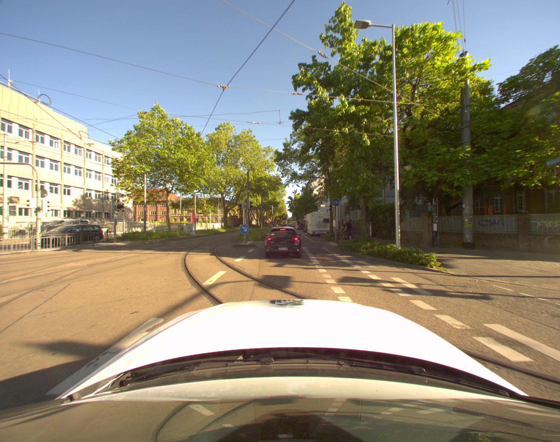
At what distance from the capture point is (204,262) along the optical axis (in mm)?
8675

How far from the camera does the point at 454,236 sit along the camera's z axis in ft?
38.7

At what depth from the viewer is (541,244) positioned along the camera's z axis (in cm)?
946

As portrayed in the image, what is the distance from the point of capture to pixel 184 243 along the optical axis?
1856cm

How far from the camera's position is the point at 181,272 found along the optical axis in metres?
6.79

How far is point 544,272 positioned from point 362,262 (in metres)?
5.24

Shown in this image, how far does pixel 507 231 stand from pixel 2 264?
2288cm

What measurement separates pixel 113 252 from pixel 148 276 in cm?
872

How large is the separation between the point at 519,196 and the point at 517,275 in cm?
2829

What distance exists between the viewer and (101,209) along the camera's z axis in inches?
2062

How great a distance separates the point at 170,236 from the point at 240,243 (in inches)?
436

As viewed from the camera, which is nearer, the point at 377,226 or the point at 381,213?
the point at 381,213

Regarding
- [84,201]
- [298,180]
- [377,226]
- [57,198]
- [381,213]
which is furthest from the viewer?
[84,201]

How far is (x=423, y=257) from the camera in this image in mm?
7658

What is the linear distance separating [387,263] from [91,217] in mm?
65256

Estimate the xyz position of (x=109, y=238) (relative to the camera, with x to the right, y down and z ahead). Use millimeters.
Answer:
(-15254, 1604, 18354)

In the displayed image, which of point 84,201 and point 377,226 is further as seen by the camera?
point 84,201

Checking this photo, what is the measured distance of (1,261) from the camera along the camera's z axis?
9.58 m

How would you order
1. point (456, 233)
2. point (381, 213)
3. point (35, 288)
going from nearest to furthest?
point (35, 288)
point (456, 233)
point (381, 213)

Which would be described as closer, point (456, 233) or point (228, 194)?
point (456, 233)

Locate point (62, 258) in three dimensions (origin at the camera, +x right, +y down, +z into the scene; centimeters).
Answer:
(-1091, 189, 1031)

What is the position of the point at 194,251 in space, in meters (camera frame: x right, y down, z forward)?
(-5.32, 1.85, 12.47)

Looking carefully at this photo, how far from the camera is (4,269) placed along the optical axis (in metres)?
7.68
